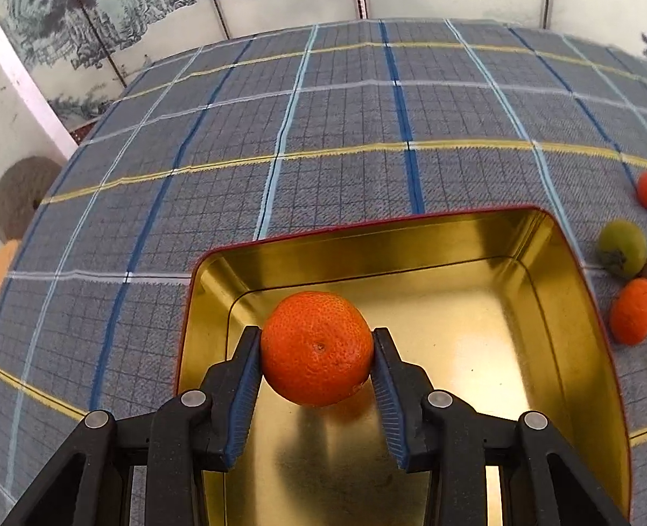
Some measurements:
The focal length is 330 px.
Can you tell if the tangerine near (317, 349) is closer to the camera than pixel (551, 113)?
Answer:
yes
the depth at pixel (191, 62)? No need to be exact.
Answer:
0.43m
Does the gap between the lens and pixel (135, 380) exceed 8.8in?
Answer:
no
